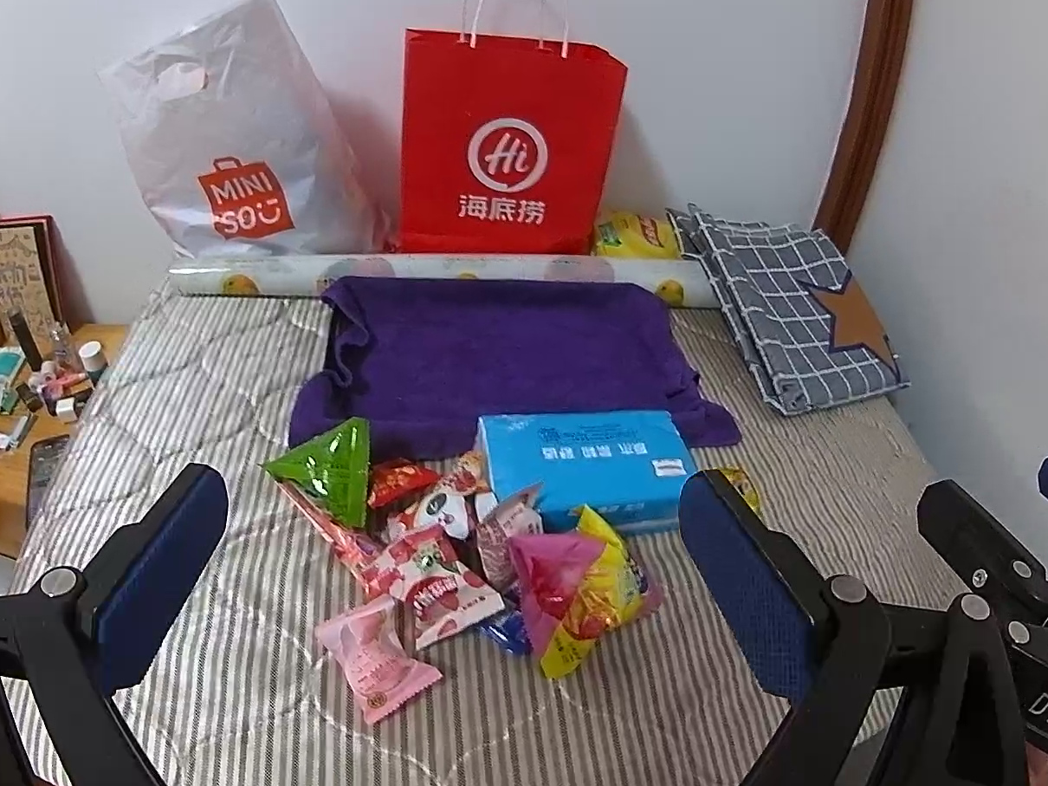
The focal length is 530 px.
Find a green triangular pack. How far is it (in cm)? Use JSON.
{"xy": [327, 470], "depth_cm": 33.8}
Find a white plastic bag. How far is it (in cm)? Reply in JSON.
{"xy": [236, 145], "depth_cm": 47.7}
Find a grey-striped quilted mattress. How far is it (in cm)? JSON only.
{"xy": [236, 725], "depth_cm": 22.8}
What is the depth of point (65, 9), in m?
0.49
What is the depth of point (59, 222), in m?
0.68
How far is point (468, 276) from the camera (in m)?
0.57
